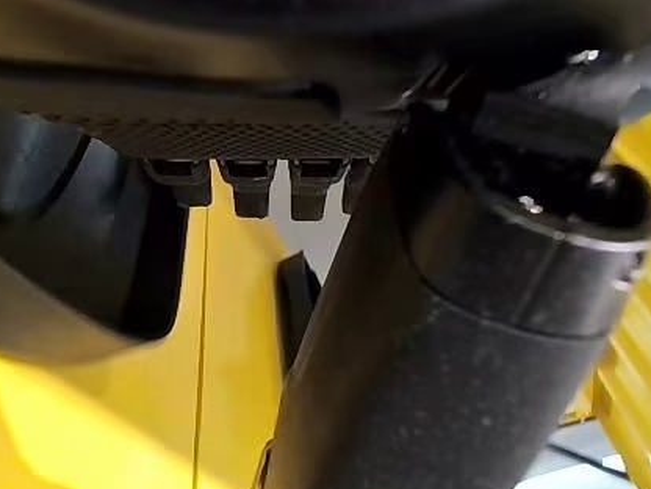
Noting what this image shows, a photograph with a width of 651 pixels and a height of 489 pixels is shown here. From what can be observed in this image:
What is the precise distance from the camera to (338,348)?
0.277 feet

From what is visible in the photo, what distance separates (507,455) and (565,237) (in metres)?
0.04

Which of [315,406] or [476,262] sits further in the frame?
[315,406]

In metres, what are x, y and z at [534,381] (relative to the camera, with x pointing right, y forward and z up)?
(0.031, 0.073, -0.020)

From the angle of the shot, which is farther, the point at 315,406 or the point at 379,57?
the point at 315,406

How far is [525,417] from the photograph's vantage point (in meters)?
0.08

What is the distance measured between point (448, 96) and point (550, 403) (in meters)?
0.05

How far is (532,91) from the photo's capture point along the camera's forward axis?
0.217ft

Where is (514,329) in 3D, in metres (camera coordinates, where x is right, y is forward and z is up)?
(0.027, 0.070, -0.012)

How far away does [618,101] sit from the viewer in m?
0.07

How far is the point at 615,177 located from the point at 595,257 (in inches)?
0.62

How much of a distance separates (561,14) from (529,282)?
33mm

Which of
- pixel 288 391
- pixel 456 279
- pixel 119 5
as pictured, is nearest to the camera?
pixel 119 5

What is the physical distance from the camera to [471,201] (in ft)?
0.22

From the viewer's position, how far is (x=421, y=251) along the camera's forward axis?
71mm

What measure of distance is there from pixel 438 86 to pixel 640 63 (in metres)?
0.03

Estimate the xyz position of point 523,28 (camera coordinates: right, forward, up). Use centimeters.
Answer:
(2.2, 5.6, 2.4)

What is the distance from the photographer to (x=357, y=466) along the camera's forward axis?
86 millimetres

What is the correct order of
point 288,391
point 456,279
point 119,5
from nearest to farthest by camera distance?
1. point 119,5
2. point 456,279
3. point 288,391

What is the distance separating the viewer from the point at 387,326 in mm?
77

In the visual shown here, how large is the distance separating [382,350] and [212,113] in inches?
1.80

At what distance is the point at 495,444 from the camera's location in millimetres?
79

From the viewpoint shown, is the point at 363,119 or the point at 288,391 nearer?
the point at 363,119
